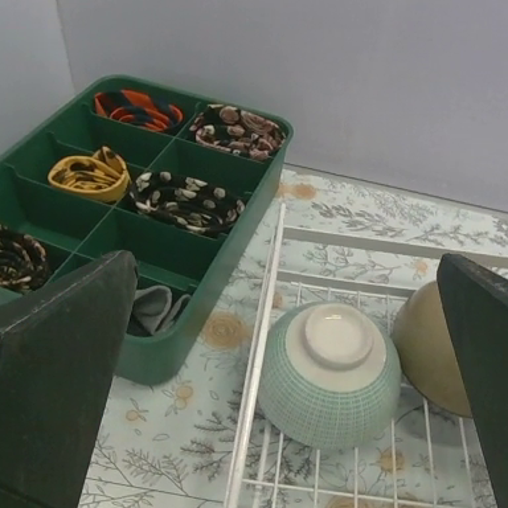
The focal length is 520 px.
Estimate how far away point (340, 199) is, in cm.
61.1
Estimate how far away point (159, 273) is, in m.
0.48
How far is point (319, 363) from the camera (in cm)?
34.7
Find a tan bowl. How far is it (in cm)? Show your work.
Pixel: (421, 330)
Opposite edges: (411, 298), (439, 405)
Apparent size = sqrt((439 - 411)**2 + (405 - 298)**2) = 111 px
True size ~ 8.0 cm
Distance = focal length * true size / apparent size = 520 * 8.0 / 111 = 37.5 cm
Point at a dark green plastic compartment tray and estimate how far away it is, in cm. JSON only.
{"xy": [185, 250], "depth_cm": 46.4}
